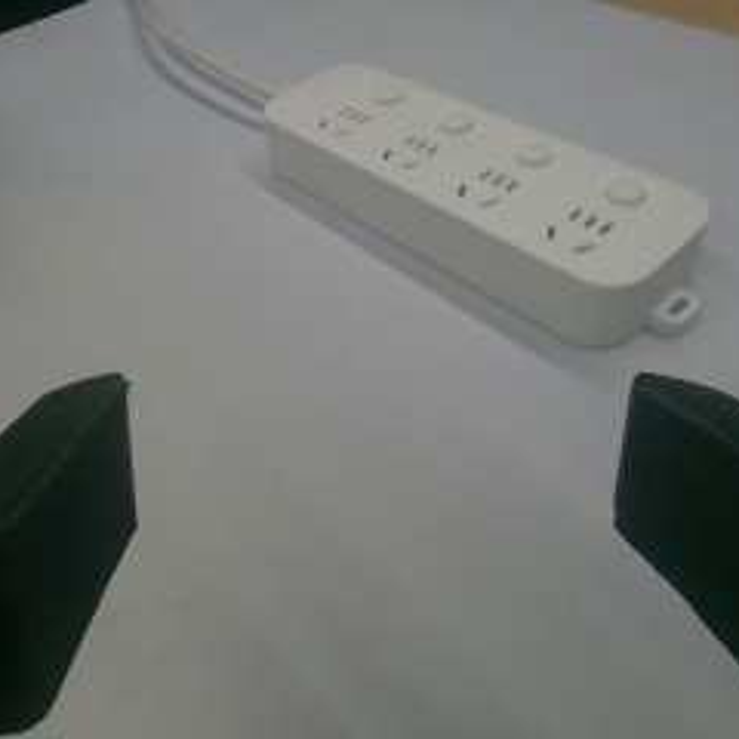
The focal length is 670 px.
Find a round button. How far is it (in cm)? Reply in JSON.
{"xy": [626, 192], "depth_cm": 24.4}
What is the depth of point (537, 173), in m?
0.26
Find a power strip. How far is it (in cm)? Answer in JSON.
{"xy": [558, 226], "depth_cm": 24.1}
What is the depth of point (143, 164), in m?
0.36
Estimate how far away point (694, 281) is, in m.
0.26
